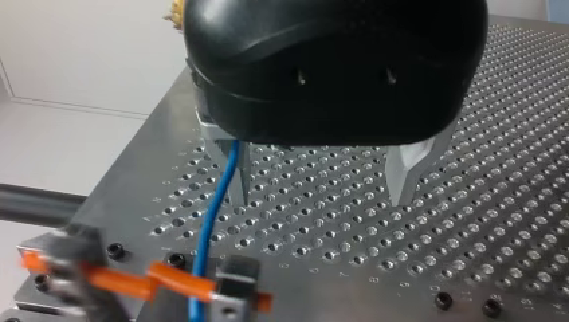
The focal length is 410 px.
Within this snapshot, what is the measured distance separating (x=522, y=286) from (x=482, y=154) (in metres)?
0.16

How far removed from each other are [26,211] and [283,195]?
0.696 feet

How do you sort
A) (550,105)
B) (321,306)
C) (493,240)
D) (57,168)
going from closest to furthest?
(321,306), (493,240), (550,105), (57,168)

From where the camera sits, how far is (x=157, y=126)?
390 millimetres

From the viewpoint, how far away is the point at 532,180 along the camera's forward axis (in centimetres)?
37.6

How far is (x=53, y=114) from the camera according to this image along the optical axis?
1.60 m

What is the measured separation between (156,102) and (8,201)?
50.17 inches

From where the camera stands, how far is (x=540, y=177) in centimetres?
38.4

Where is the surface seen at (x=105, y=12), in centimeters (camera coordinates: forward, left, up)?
(135.1, 60.1, 51.9)

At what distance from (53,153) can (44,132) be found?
5.62 inches

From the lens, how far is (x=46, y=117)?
158.6 centimetres

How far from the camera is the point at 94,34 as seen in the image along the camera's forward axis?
1.41 meters

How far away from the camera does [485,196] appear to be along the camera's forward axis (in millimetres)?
355

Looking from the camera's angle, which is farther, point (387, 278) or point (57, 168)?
point (57, 168)

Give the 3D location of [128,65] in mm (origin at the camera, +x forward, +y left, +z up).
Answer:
(1464, 570, 375)

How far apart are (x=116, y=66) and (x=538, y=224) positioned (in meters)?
1.47

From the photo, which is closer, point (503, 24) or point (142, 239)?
point (142, 239)

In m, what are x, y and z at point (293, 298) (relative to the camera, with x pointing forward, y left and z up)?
(0.254, -0.003, -0.080)

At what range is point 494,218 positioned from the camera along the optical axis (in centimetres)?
33.1

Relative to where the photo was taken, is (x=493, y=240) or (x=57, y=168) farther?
(x=57, y=168)

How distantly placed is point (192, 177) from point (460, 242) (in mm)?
215

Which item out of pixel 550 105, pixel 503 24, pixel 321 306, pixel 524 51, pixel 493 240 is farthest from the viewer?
pixel 503 24

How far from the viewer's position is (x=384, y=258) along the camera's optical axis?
28.7 centimetres
